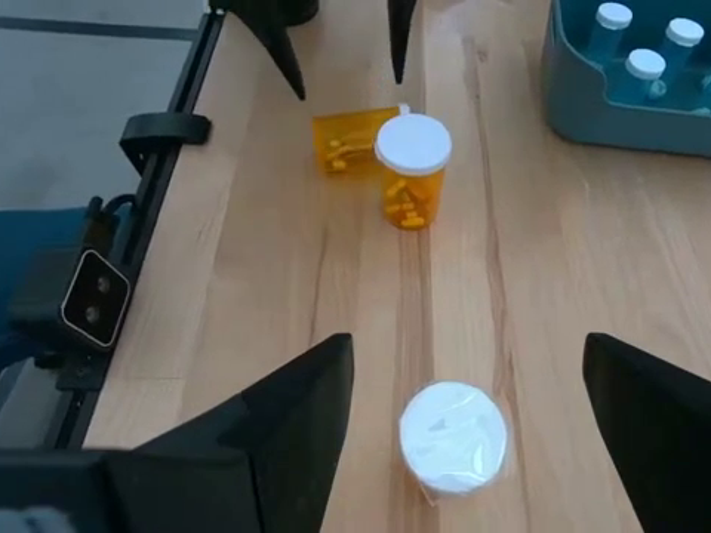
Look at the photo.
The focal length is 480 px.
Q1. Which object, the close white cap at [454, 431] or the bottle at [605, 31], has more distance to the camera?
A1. bottle

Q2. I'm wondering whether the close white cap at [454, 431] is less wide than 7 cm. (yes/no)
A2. Yes.

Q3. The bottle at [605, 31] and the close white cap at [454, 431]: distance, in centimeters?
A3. 33.8

